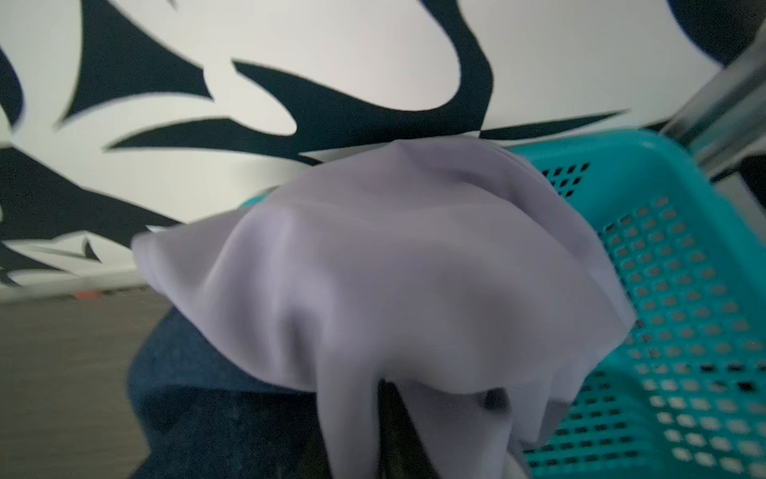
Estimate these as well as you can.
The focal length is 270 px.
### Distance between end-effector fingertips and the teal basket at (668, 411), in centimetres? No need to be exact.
26

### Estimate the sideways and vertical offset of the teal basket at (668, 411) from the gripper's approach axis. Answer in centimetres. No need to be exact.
23 to the right / 11 down

